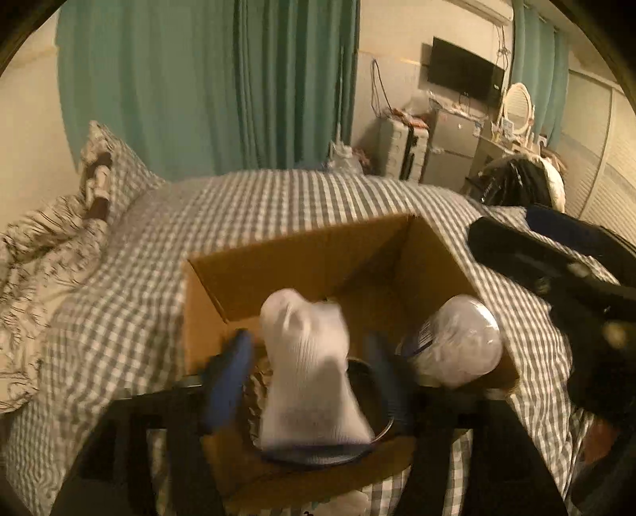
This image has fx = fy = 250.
- which is deeper point <261, 374> or point <500, 260>
- Point <261, 374> is further away.
- Let me know the depth of point <349, 87>.
- 149.9 centimetres, roughly.
- Please report the distance between the lens and point <272, 64>.
- That's 138.2 centimetres.
